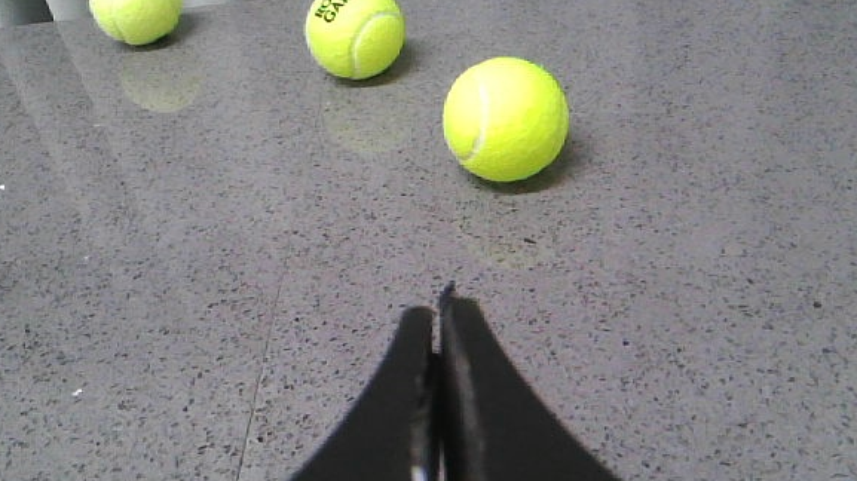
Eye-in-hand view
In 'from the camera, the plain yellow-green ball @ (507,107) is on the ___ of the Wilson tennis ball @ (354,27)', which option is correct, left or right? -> Right.
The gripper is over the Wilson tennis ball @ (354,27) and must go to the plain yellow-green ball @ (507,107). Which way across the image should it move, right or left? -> Right.
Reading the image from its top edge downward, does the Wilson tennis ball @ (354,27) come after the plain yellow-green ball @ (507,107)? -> No.
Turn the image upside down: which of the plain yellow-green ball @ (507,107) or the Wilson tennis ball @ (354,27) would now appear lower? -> The Wilson tennis ball.
